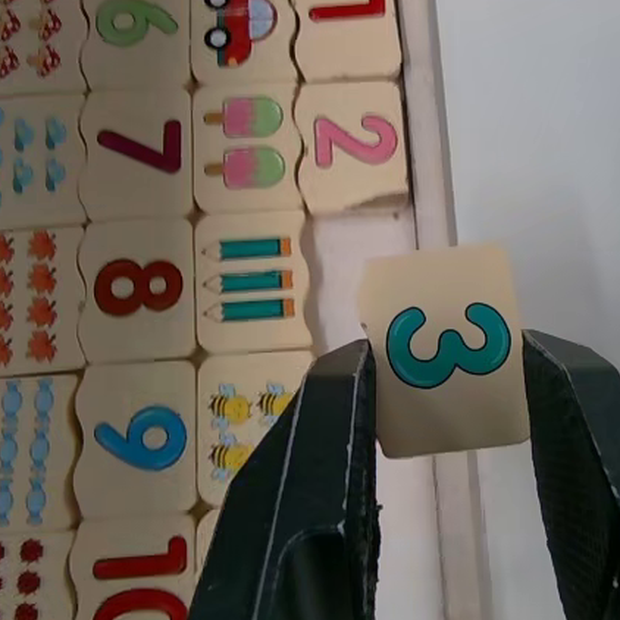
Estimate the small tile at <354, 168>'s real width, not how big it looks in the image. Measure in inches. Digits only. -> 1.0
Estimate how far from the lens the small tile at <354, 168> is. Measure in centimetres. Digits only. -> 14.9
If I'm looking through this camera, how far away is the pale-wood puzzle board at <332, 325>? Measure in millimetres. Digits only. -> 144
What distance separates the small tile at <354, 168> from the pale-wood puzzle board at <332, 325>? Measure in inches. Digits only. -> 1.6
